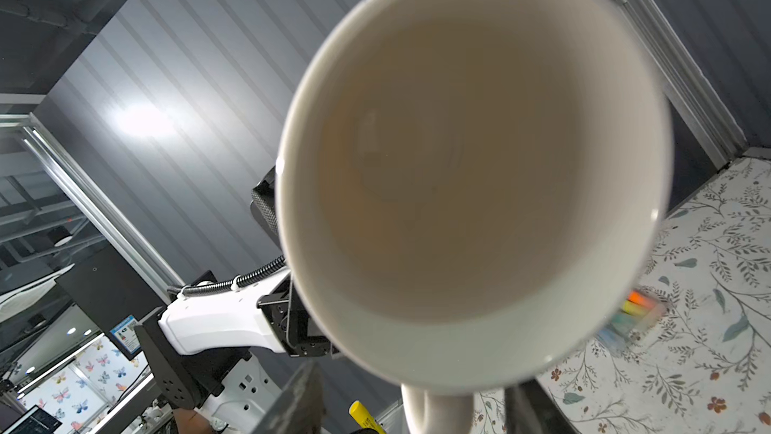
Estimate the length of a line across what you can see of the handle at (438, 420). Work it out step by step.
True size ≈ 1.7 cm
Opposite edges: (405, 416), (472, 425)
Size in pixels = √((472 - 405)² + (425 - 416)²) = 68 px
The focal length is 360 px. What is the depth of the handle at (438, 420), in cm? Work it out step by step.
Depth = focal length × true size / size in pixels = 360 × 1.7 / 68 = 9.0 cm
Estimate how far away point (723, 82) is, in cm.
62.2
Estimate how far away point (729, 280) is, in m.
0.467
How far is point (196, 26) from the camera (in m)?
0.681
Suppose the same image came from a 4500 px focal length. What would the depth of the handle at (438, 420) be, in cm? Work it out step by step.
Depth = focal length × true size / size in pixels = 4500 × 1.7 / 68 = 112.5 cm
